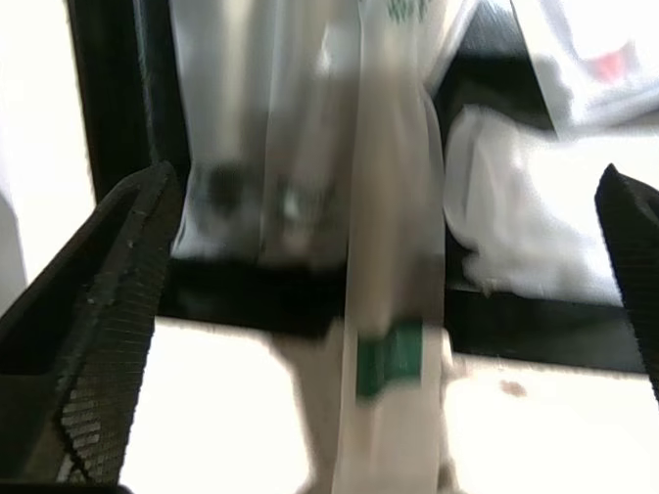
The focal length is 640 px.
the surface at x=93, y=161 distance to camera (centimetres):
20.8
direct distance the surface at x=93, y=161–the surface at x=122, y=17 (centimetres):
4.8
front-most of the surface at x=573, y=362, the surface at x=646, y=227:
surface at x=646, y=227
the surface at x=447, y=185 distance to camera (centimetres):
21.0
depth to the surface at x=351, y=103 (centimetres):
20.1
